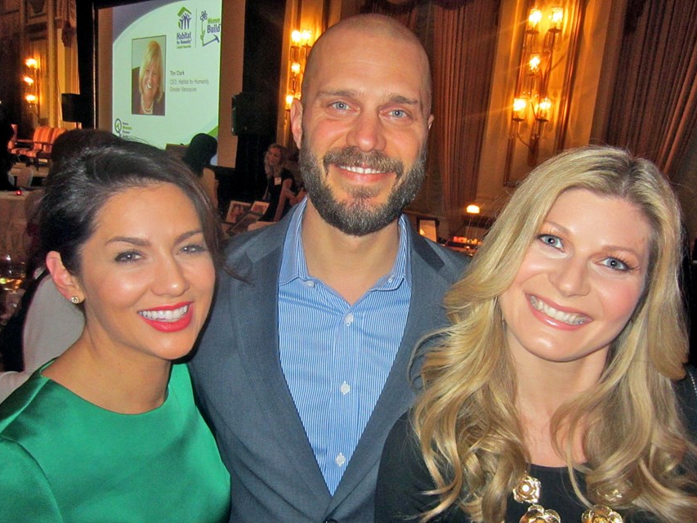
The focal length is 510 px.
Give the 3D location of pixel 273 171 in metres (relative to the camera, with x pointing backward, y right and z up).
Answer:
(-5.91, -0.87, 1.05)

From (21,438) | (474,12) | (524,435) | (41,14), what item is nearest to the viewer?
(21,438)

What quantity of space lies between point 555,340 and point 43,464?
1.18 meters

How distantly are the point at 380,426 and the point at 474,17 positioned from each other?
651cm

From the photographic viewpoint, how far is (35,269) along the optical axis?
191 cm

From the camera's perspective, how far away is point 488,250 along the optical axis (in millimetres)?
1398

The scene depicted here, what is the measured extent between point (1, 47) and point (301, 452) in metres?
12.2

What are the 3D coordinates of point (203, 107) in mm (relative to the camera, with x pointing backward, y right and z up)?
(-6612, -1875, 1989)

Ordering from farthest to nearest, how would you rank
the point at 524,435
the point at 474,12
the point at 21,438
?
the point at 474,12 > the point at 524,435 > the point at 21,438

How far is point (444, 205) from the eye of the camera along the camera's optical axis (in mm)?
7278

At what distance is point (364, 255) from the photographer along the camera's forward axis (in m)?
1.60

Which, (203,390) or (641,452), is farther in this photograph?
(203,390)

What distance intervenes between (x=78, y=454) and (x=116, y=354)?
246 mm

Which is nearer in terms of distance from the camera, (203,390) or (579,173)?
(579,173)

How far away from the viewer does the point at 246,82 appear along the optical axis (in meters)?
6.91

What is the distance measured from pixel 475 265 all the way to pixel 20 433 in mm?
1174

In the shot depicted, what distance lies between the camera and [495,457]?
51.5 inches

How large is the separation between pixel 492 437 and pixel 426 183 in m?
6.39

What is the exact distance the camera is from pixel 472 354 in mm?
1411

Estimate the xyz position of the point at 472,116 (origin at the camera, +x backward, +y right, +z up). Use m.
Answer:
(-6.78, 1.67, 1.95)

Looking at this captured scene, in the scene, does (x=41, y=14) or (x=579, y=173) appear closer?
(x=579, y=173)

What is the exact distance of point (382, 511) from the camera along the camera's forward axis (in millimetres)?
1292

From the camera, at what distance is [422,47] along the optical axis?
5.71 ft
